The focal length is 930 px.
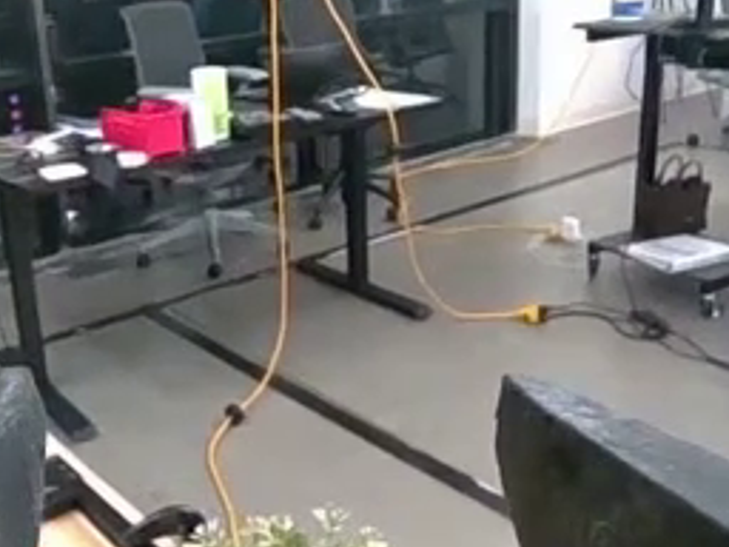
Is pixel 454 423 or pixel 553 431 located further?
pixel 454 423

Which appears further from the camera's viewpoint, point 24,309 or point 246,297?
point 246,297

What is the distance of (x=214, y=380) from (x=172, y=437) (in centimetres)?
37.4

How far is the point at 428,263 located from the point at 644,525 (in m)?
4.06

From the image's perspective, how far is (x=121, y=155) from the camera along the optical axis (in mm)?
2560

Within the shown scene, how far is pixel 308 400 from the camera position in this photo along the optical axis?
297.4 centimetres

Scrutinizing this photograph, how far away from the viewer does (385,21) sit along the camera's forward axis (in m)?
5.39

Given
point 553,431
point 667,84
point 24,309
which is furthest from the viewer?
point 667,84

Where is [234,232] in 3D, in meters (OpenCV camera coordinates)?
(-0.622, -0.195, 4.334)

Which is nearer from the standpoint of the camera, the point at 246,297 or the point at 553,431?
the point at 553,431

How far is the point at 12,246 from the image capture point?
2.66 metres

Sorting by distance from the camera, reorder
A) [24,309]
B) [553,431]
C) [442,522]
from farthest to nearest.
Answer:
[24,309] > [442,522] > [553,431]

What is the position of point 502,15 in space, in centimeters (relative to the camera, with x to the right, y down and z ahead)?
(83.4, -161.5, 595.8)

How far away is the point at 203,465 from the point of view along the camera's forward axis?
2590mm

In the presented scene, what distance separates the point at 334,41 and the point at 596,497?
11.504 feet

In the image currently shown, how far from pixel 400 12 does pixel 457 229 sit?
5.238 ft

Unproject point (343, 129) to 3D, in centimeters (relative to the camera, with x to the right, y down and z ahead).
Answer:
(-8.1, -48.0, 310.3)

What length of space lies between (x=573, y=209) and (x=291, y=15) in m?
1.95

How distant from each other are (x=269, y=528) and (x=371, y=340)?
2.87m

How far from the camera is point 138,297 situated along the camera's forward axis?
146.49 inches

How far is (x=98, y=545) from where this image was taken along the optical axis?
0.84m

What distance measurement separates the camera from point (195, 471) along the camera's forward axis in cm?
257.3

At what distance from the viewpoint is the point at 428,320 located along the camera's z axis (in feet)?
11.66
